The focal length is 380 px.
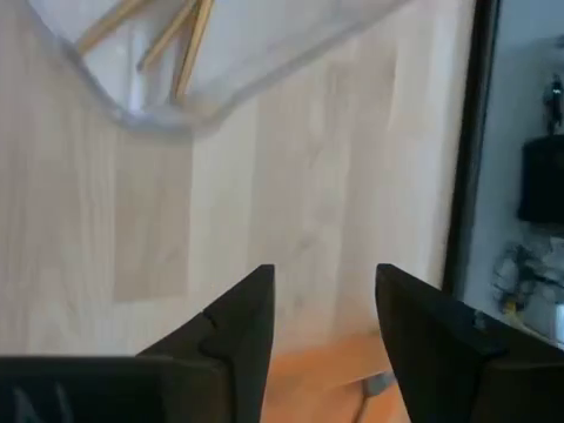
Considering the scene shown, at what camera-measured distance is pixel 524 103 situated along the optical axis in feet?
6.810

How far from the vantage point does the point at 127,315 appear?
0.801ft

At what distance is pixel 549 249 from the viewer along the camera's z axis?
7.640 feet

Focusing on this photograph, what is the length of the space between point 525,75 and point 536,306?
4.587 feet

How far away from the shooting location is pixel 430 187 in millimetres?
393

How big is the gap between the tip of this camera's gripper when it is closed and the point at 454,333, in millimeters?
48

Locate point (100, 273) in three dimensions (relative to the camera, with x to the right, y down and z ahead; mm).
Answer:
(-111, 38, 232)

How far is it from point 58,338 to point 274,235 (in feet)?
0.515

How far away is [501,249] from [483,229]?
238mm

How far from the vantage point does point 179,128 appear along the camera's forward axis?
24.7 centimetres

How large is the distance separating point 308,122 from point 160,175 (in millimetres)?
124

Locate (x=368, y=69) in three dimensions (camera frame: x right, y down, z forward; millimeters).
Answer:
(75, -122, 327)

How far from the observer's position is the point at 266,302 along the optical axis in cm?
8.3

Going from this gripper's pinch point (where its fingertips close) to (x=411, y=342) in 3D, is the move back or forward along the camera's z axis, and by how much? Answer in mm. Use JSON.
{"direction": "back", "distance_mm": 29}

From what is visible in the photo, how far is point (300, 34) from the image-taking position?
286 mm

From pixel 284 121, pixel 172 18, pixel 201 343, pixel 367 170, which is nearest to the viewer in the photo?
pixel 201 343

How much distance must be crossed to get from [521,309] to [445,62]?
241.6 centimetres

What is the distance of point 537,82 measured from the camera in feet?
6.961

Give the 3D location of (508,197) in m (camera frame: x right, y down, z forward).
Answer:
(1.274, -0.076, 2.109)

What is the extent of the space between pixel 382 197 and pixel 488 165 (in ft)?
6.226

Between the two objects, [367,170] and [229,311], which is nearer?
[229,311]

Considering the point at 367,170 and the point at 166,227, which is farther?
the point at 367,170

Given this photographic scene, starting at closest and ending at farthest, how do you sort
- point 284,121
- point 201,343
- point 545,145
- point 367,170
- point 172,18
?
point 201,343
point 172,18
point 284,121
point 367,170
point 545,145

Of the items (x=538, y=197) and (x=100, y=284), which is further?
(x=538, y=197)

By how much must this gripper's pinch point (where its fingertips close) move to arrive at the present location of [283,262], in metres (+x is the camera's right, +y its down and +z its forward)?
(-0.011, 0.022, 0.197)

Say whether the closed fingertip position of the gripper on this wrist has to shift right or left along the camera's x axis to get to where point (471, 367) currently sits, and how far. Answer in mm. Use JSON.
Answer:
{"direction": "right", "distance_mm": 18}

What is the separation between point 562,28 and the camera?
2192 mm
